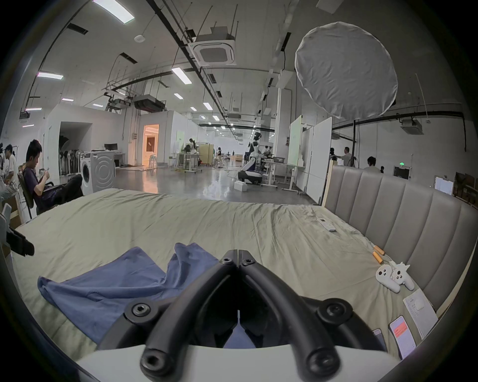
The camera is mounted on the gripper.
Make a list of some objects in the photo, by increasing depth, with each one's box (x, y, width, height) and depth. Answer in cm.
white remote control: [318, 218, 18, 14], 66.8 cm
whiteboard: [306, 117, 26, 86], 251.1 cm
white box: [234, 181, 13, 10], 320.3 cm
whiteboard: [287, 115, 15, 51], 371.1 cm
ceiling air conditioner: [132, 95, 33, 17], 485.6 cm
ceiling air conditioner: [228, 113, 14, 9], 714.2 cm

